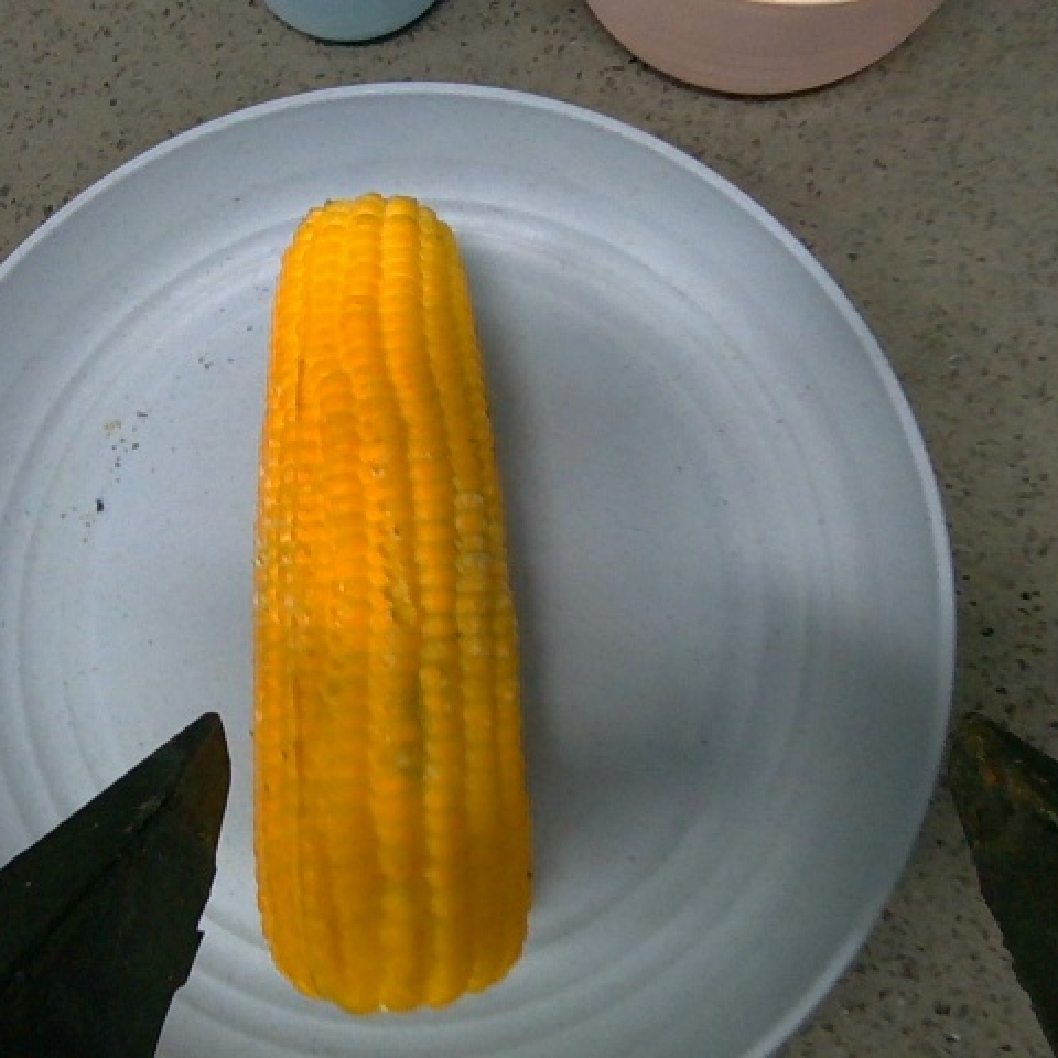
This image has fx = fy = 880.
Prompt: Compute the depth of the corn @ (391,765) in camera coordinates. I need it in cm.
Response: Somewhere near 14.2 cm.

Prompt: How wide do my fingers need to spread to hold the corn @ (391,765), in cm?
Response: Approximately 4.5 cm.

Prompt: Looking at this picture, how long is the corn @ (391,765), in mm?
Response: Around 147 mm, longest side.

